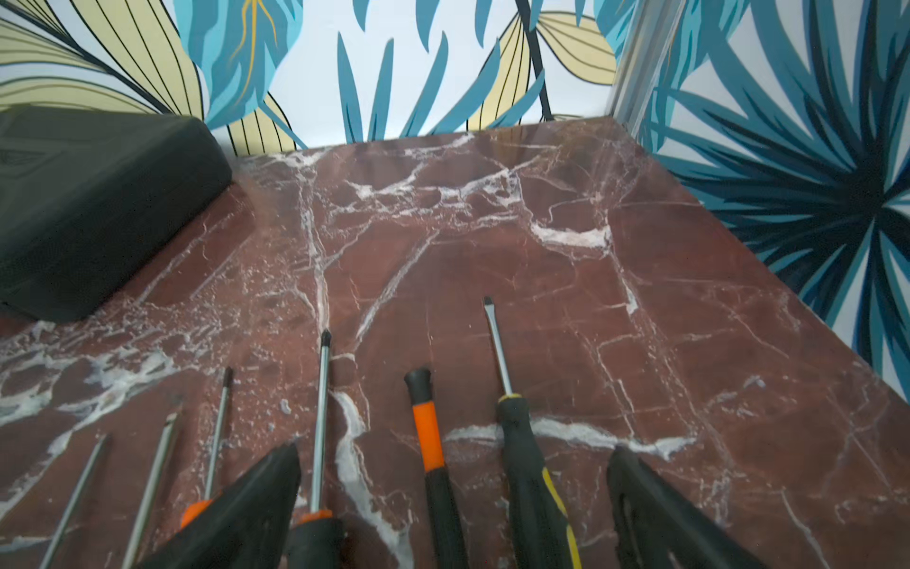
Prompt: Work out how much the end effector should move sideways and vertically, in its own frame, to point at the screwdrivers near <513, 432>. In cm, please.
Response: right by 3.1 / down by 4.4

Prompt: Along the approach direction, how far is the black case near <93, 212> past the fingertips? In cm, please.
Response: 15.8

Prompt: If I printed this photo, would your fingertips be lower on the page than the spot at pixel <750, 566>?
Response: no

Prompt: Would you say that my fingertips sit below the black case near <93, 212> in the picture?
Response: yes

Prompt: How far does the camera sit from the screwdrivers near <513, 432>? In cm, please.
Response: 15.6

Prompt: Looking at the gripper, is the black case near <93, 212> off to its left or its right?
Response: left

